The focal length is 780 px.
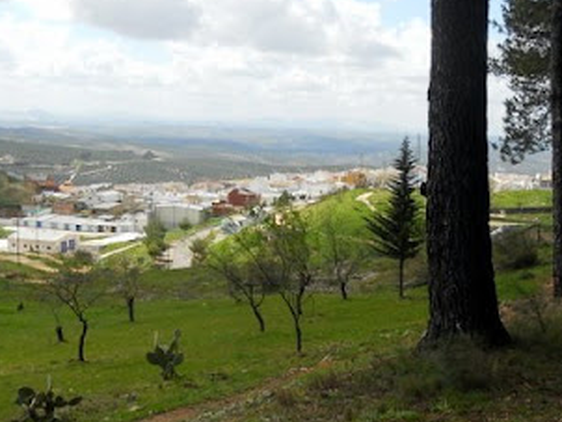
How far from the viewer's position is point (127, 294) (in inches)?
1586

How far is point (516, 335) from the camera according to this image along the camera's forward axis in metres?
9.32

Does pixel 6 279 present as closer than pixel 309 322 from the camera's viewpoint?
No

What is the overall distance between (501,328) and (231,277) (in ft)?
76.4

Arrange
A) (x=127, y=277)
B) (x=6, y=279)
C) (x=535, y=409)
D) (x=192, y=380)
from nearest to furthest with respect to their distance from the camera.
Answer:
(x=535, y=409), (x=192, y=380), (x=127, y=277), (x=6, y=279)

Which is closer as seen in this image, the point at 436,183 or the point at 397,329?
the point at 436,183

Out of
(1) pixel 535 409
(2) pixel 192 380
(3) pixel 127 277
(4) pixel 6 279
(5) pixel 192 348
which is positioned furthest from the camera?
(4) pixel 6 279

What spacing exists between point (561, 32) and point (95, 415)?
469 inches

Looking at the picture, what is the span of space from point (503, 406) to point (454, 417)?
55 centimetres

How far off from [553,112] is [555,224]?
1958 mm

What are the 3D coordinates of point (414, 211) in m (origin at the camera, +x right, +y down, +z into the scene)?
(7.29, 0.02, 42.57)

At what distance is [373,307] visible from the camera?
34039 millimetres

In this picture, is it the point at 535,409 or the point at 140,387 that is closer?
the point at 535,409

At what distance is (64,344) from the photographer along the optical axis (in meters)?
35.1

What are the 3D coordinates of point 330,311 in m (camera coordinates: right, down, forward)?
(2.20, 4.49, 34.56)

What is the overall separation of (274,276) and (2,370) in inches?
406

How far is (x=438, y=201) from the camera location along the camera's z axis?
28.2ft

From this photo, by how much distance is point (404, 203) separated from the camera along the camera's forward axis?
42.3m

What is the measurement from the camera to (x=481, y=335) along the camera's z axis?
8458mm

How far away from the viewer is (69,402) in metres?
16.9

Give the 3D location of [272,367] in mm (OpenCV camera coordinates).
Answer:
(-222, 4139, 20455)

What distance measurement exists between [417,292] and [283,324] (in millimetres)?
9242

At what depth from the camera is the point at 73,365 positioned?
27.6 m
